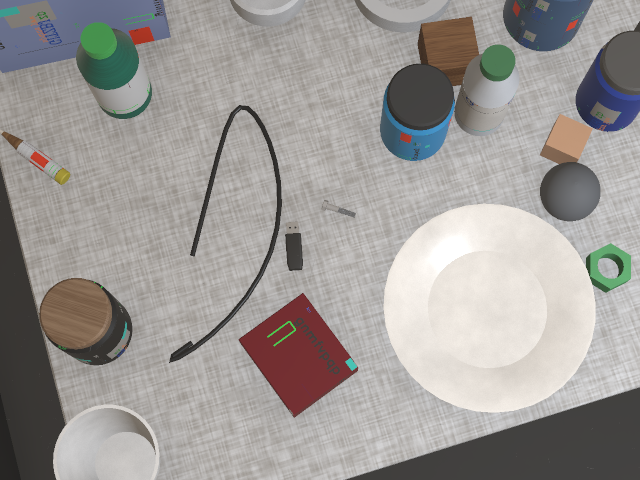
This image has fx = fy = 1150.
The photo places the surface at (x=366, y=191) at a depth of 1.13 m.
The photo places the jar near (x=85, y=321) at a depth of 0.99 m.
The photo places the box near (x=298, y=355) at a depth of 1.06 m.
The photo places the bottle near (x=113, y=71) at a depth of 1.04 m.
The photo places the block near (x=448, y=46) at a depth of 1.11 m.
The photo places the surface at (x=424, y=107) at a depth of 1.04 m.
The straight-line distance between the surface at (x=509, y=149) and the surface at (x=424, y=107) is 0.14 m.
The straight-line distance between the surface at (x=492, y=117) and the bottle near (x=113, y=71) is 0.36 m.
